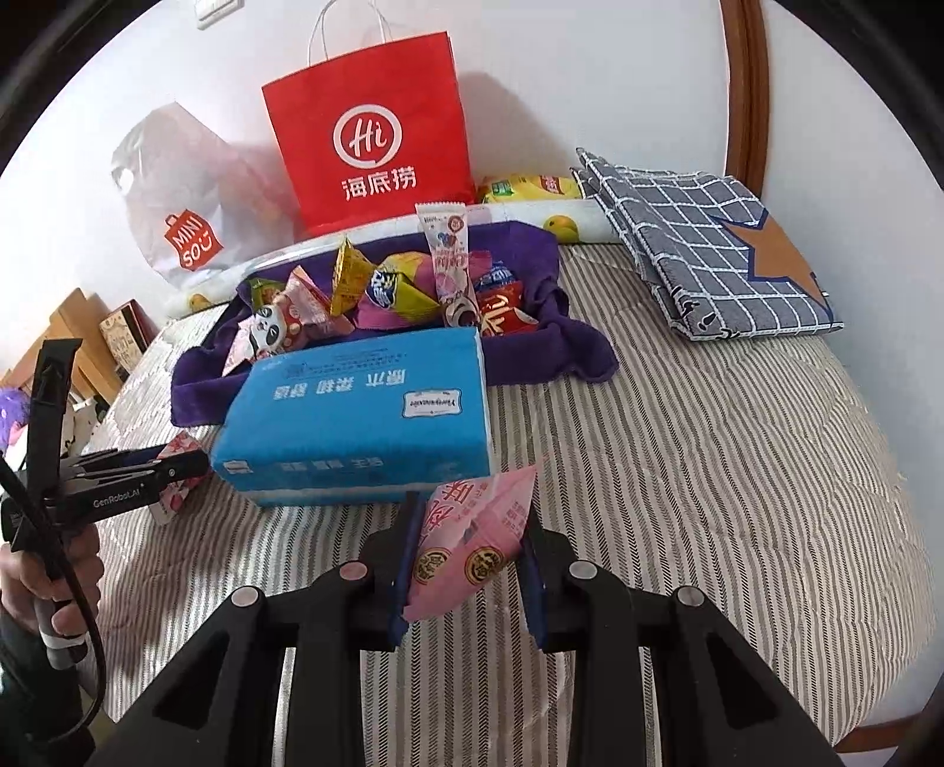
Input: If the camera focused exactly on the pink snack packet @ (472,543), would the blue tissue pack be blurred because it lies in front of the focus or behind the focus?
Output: behind the focus
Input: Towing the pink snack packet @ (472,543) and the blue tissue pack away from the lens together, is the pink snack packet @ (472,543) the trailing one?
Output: yes
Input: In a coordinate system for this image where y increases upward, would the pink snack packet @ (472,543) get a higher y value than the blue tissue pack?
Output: no
